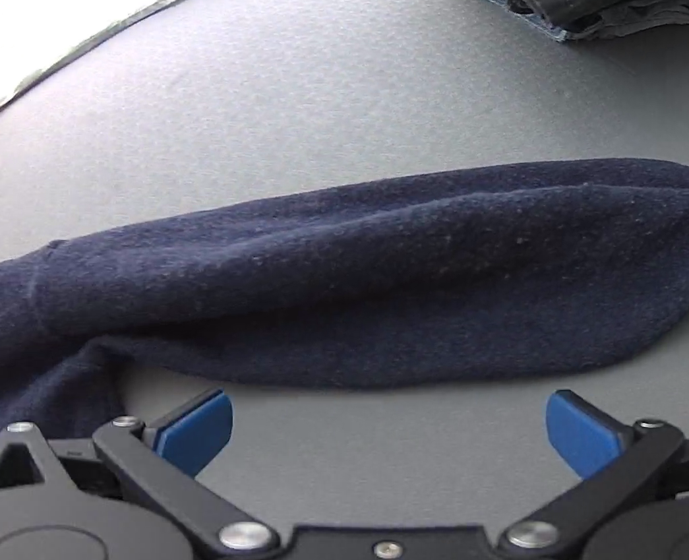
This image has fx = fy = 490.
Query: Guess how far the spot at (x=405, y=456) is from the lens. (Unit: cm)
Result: roughly 18.4 cm
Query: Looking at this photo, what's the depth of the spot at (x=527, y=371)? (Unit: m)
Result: roughly 0.183 m
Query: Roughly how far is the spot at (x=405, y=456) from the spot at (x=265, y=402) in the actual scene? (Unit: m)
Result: roughly 0.064 m
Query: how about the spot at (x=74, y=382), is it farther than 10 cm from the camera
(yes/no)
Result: yes
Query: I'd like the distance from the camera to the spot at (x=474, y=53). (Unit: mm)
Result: roughly 296 mm
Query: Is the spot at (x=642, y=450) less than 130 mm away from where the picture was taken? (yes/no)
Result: yes
